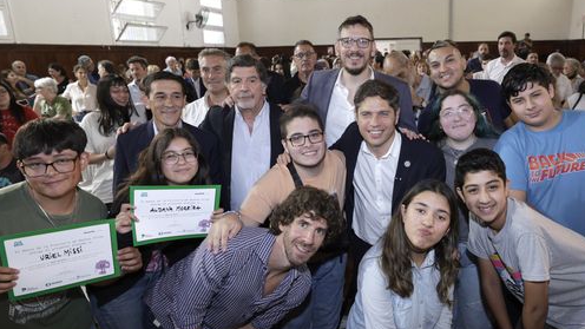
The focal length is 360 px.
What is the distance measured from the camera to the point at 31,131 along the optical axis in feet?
5.30

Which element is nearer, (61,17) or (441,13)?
(61,17)

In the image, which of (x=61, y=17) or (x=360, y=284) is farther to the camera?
(x=61, y=17)

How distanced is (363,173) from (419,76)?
4.92 meters

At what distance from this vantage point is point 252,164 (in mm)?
2610

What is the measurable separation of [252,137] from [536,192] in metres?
1.81

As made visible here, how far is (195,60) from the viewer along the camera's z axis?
7.04m

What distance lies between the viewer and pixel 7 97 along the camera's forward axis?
14.7 ft

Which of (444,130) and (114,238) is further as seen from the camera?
(444,130)

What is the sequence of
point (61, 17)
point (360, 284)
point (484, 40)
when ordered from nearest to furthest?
point (360, 284) < point (61, 17) < point (484, 40)

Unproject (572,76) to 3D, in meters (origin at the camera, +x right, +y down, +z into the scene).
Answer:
(5.11, -1.61, 6.12)

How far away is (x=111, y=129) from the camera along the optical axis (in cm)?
328

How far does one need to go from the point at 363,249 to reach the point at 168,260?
1.18 metres

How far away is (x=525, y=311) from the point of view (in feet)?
5.61

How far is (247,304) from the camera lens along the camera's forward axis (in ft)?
6.36

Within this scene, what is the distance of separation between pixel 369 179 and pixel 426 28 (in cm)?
1545

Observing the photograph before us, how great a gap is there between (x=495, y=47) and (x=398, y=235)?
1629cm

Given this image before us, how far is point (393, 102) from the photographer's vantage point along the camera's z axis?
2057 mm

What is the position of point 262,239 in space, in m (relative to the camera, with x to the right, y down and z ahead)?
(-0.14, 0.36, 1.81)

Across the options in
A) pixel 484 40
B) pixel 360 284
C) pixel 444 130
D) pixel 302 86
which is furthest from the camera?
pixel 484 40

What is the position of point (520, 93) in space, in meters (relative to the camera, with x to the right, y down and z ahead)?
(1.27, -0.39, 1.90)

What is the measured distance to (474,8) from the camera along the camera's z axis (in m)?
14.6

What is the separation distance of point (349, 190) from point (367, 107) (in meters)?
0.55
